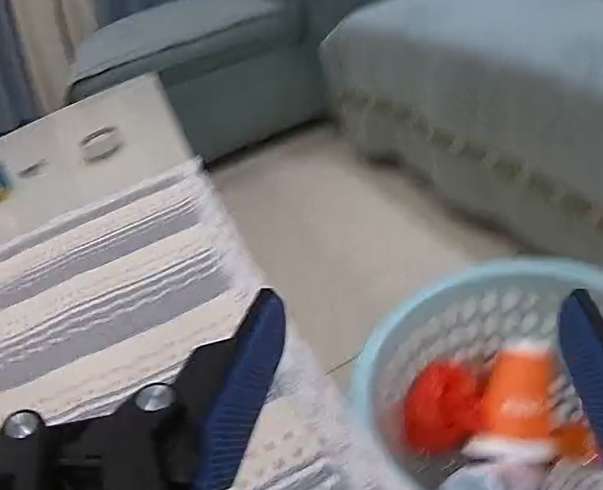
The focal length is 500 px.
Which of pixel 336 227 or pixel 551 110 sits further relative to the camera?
pixel 336 227

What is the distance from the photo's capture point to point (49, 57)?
6.478ft

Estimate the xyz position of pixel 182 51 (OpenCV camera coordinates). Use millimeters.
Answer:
(-346, -504, 1254)

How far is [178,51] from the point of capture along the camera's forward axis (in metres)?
1.252

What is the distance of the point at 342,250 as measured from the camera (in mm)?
1069

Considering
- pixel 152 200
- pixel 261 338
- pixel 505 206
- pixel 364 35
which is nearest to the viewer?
pixel 261 338

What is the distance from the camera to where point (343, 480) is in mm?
253

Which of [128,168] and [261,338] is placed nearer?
[261,338]

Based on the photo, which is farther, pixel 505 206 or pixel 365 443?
pixel 505 206

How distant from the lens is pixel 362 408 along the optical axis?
14.25 inches

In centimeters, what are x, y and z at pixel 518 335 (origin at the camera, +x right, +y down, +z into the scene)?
(21.7, 9.8, 46.9)

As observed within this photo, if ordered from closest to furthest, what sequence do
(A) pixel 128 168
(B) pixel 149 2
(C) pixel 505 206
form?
(A) pixel 128 168 < (C) pixel 505 206 < (B) pixel 149 2

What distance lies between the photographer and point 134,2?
203.6 cm

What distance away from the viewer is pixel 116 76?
121.5cm

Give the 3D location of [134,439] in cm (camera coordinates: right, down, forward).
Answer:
(-2.9, 3.3, 7.6)

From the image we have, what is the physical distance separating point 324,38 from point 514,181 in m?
0.707

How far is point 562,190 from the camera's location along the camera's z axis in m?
0.693

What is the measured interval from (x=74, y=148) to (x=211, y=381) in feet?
2.830

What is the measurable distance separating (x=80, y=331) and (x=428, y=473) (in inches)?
13.35

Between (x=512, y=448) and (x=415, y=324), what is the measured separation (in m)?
0.151

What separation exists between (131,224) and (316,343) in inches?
17.63

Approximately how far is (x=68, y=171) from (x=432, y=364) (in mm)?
628

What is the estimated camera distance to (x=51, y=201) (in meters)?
0.669
